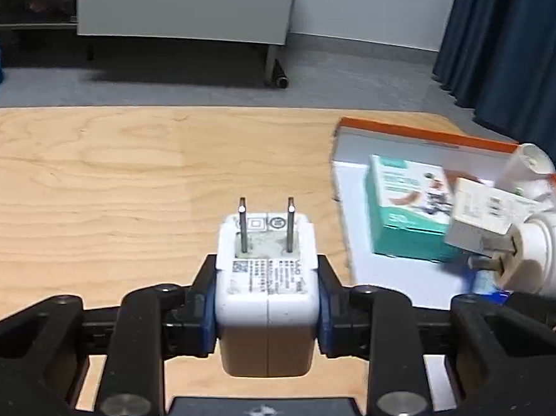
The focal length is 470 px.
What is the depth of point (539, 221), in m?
0.173
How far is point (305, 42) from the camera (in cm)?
181.1
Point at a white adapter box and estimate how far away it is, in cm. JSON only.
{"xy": [485, 211], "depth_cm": 32.0}
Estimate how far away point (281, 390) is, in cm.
24.1
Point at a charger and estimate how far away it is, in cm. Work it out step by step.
Pixel: (266, 256)
Edge pixels: (215, 287), (318, 287)
Size in pixels = 318 − 215 = 103 px
True size ≈ 2.7 cm
Depth = focal length × true size / size in pixels = 470 × 2.7 / 103 = 12.3 cm
